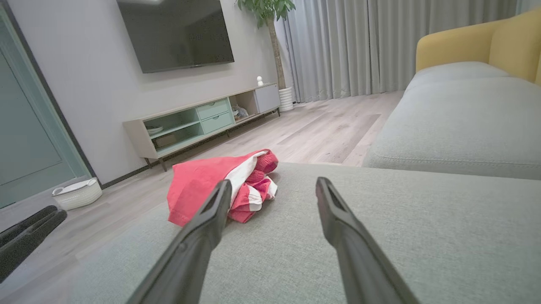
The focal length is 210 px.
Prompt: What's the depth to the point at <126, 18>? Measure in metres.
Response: Maybe 1.75 meters.

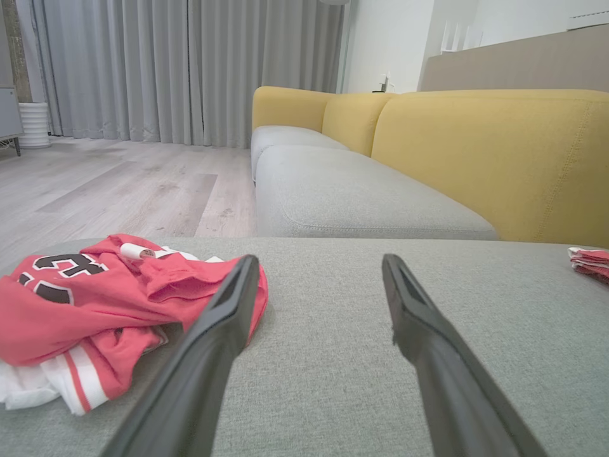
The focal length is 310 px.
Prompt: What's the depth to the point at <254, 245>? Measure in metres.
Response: Maybe 0.43 meters.

